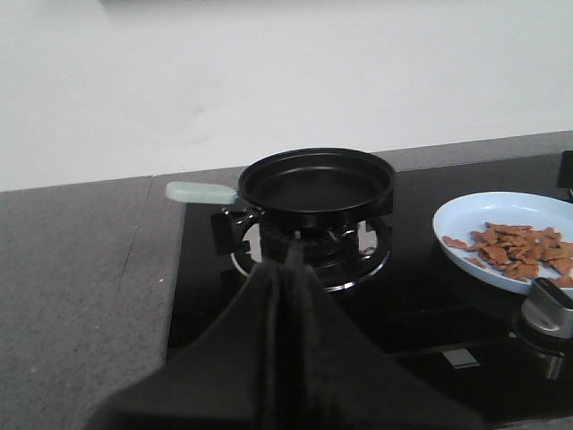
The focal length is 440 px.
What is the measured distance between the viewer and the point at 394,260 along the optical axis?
1.543 feet

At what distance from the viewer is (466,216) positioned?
0.520 m

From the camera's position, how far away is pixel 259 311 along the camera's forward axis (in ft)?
0.295

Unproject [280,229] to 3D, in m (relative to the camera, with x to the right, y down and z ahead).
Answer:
(-0.007, 0.037, 0.462)

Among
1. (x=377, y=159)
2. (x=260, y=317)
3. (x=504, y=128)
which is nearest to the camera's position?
(x=260, y=317)

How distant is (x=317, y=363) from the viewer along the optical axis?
0.071 m

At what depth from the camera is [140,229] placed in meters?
0.567

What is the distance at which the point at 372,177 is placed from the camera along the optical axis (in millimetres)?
483

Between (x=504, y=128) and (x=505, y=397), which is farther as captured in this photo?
(x=504, y=128)

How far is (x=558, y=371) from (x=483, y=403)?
0.227ft

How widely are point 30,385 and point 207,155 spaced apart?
43.4cm

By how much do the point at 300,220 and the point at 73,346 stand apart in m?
0.228

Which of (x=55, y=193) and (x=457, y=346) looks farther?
(x=55, y=193)

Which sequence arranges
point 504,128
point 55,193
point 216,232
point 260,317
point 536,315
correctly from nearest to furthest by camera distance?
point 260,317, point 536,315, point 216,232, point 55,193, point 504,128

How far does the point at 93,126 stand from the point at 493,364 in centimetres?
60.9

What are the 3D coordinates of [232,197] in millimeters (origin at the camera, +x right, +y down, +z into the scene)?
(-51, 2, 407)

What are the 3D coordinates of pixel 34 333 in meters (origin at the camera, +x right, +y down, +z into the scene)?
(-0.232, 0.127, 0.405)

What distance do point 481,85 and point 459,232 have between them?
35.2 cm

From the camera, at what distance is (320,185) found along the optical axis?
0.515 metres

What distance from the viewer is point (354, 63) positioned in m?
0.687

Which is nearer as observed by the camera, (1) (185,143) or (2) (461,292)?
(2) (461,292)

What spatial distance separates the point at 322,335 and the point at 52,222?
2.001 ft

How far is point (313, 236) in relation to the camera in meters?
0.446
